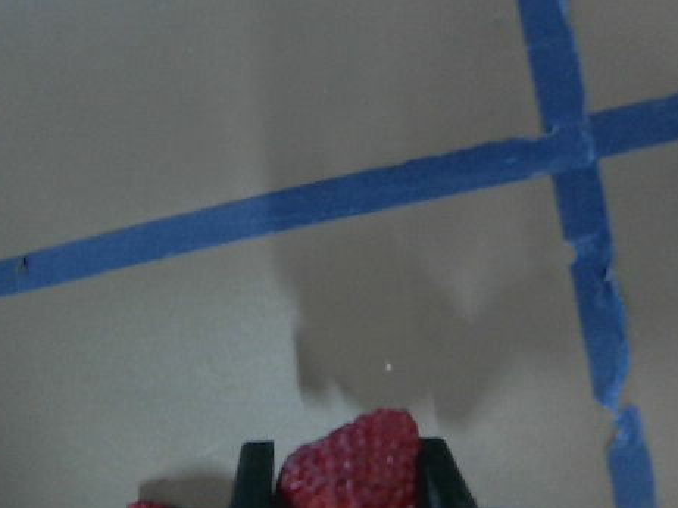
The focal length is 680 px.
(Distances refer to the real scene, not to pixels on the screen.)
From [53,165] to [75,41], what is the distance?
31 millimetres

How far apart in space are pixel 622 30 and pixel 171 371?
133 millimetres

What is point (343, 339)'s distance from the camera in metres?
0.169

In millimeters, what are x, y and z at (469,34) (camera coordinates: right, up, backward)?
(28, 47, -147)

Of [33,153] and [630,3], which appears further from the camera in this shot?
[33,153]

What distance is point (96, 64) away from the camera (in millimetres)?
158

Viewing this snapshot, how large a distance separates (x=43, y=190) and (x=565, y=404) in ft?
0.454

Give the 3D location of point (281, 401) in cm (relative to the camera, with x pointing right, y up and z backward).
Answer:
(-1.5, -3.8, -17.6)

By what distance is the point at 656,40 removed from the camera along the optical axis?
0.143 meters

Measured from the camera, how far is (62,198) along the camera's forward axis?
0.554 feet

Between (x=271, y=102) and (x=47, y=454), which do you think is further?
(x=47, y=454)

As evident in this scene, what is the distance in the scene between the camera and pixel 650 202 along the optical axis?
15.2cm

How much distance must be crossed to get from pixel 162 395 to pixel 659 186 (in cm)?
13.0

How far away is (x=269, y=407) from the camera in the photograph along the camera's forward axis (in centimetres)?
17.7

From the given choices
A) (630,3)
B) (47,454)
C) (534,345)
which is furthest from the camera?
(47,454)

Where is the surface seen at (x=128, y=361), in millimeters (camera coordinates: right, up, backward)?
(-56, -29, -179)

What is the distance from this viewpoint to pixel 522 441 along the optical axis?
0.558 ft

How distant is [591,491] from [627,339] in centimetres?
4.0

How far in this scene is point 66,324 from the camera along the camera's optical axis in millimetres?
178

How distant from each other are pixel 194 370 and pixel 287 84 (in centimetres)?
7.7

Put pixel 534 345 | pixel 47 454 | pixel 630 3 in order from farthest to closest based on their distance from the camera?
pixel 47 454
pixel 534 345
pixel 630 3

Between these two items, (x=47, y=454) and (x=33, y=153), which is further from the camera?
(x=47, y=454)

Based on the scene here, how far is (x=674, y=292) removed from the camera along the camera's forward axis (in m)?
0.156
